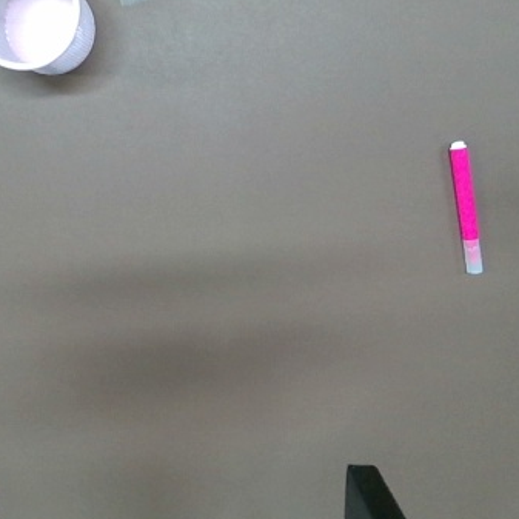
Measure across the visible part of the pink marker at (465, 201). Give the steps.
Physical size ≈ 13.3 cm
Endpoints: (457, 142), (476, 273)
Size in pixels = √((476 - 457)² + (273 - 142)²) = 132 px
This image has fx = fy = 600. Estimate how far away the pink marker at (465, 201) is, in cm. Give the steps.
Distance from the camera = focal length · physical size / size in pixels = 600 · 13.3 / 132 = 60.5 cm
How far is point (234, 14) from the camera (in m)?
0.539
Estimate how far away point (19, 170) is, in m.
0.563
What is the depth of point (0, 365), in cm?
60.5
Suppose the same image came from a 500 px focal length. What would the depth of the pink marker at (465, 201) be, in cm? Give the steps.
Distance from the camera = focal length · physical size / size in pixels = 500 · 13.3 / 132 = 50.4 cm
